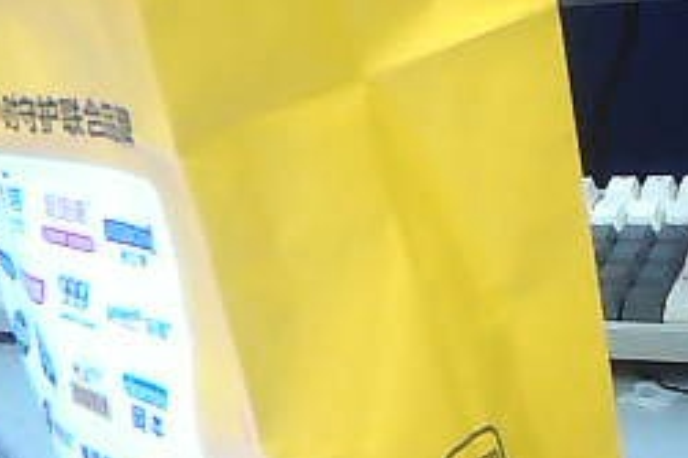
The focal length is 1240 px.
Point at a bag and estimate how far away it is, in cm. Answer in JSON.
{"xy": [308, 278], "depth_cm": 24.0}
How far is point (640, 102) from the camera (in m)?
0.683
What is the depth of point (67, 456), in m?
0.313
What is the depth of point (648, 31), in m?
0.664
